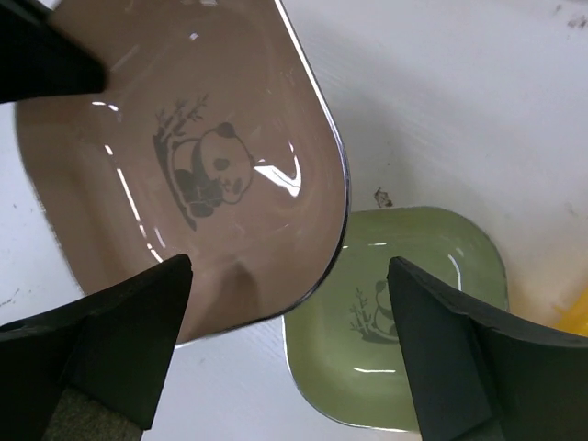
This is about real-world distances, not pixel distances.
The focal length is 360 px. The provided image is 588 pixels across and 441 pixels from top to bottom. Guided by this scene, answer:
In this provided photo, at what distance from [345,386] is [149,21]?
260 mm

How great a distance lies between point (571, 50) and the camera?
0.23 metres

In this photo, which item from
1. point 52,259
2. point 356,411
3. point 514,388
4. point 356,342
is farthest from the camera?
point 52,259

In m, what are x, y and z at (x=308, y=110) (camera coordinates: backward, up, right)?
(-0.141, 0.042, 0.002)

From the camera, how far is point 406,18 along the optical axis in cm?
25.9

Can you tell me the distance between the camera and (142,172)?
17.9 centimetres

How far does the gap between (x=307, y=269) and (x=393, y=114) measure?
168 mm

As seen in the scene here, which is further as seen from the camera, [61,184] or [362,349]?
[362,349]

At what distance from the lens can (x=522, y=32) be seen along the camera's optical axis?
0.24 meters

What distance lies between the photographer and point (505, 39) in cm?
23.9

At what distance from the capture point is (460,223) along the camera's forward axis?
24.6cm

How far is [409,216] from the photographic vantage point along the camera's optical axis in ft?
0.85

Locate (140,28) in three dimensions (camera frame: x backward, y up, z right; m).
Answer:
(-0.154, 0.082, -0.070)

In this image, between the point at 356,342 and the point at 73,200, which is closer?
the point at 73,200

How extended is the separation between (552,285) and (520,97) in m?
0.12

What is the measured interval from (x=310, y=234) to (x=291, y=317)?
133mm

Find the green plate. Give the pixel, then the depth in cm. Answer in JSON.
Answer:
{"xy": [372, 354], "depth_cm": 26.7}

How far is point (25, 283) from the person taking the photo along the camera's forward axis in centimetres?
38.6
